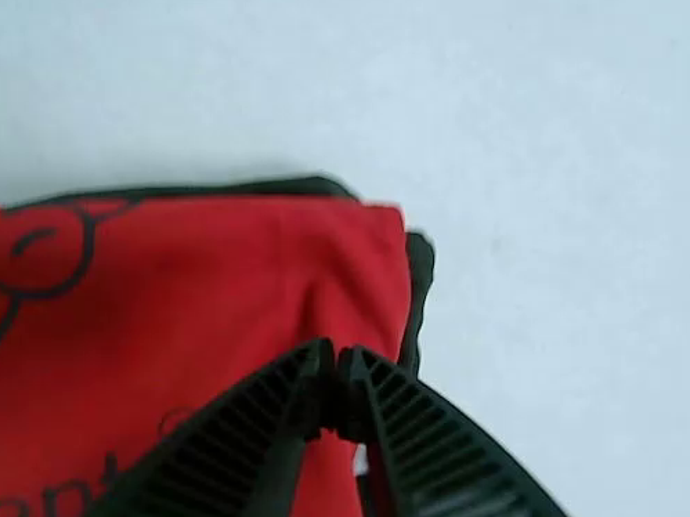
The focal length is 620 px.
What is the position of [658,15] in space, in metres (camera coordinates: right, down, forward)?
(0.157, -0.121, 0.312)

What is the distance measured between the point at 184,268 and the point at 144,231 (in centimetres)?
1.5

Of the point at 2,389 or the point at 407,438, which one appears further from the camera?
the point at 2,389

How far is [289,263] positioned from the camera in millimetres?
196

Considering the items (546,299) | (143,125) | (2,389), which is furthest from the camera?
(546,299)

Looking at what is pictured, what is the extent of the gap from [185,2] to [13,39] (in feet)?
0.19

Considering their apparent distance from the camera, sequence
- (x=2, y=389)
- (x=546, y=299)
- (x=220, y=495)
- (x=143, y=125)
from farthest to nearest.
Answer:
(x=546, y=299), (x=143, y=125), (x=2, y=389), (x=220, y=495)

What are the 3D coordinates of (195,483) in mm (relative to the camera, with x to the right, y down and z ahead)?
(-22, 33, 93)

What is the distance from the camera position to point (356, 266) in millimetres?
198

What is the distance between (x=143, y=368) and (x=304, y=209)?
0.218 ft

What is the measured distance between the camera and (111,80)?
8.43 inches

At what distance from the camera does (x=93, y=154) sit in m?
0.21

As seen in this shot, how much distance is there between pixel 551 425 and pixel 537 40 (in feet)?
0.56

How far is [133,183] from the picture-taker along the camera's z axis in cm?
21.4

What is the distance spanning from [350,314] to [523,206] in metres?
0.11

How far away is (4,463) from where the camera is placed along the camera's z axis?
6.35 inches

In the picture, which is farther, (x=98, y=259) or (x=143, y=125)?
(x=143, y=125)

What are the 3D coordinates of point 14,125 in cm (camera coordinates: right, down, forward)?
(-10.3, -4.1, 20.1)

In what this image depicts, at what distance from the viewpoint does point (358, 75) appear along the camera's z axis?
24.7 cm

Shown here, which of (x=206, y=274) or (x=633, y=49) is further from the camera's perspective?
(x=633, y=49)

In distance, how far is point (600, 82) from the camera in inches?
11.52

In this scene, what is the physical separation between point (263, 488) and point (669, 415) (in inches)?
10.31

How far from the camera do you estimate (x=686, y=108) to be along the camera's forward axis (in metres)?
0.31
